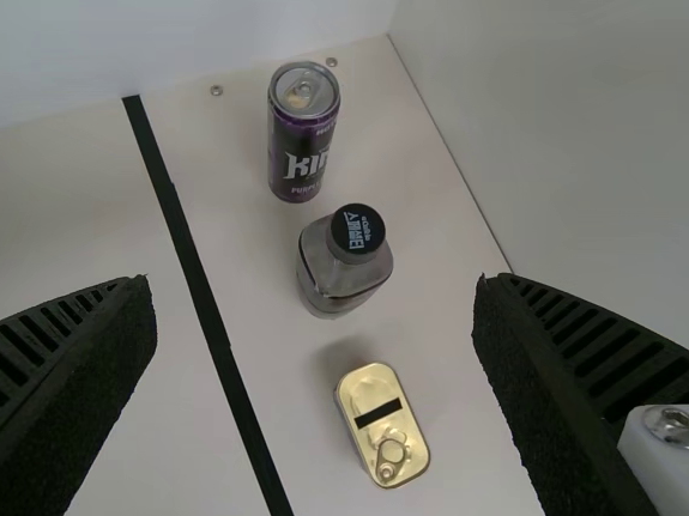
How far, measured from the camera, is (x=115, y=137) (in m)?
0.491

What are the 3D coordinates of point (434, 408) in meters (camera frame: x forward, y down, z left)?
(0.453, 0.146, -0.087)

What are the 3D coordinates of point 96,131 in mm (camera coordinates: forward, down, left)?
(489, -132, 259)

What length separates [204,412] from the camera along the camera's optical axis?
0.421 meters

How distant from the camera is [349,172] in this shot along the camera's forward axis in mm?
520

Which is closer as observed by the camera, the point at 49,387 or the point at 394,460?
the point at 49,387

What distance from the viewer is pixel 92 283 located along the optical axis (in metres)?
0.442

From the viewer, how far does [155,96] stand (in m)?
0.512

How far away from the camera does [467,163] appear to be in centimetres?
52.2

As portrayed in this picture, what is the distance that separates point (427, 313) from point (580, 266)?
0.151m

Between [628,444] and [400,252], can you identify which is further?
[400,252]

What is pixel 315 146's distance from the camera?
0.394 metres

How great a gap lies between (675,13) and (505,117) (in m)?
0.175

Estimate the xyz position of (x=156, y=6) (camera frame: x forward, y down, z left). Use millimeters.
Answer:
(422, -227, 170)

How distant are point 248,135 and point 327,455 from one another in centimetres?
33.7

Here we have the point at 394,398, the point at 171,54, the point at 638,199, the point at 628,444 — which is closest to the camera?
the point at 628,444

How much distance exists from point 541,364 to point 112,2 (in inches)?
18.20

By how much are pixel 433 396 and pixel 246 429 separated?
179 mm

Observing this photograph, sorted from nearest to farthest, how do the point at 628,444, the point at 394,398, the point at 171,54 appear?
the point at 628,444
the point at 394,398
the point at 171,54

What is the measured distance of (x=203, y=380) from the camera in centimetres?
42.9

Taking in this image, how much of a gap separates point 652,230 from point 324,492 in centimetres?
34.2

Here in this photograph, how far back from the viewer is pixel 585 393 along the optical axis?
0.073 m

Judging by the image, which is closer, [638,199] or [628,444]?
[628,444]
